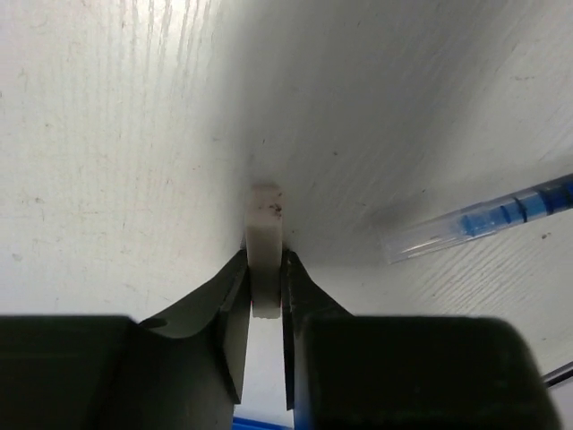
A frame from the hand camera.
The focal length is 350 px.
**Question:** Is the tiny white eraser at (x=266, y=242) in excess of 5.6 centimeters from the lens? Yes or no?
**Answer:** yes

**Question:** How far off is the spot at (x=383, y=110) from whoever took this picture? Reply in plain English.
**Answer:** The spot at (x=383, y=110) has a depth from the camera of 10.5 centimeters.

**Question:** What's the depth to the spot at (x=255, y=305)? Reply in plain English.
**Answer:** The image puts the spot at (x=255, y=305) at a depth of 14.5 centimeters.

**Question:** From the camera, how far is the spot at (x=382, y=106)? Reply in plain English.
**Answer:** The camera is separated from the spot at (x=382, y=106) by 10.4 centimeters.

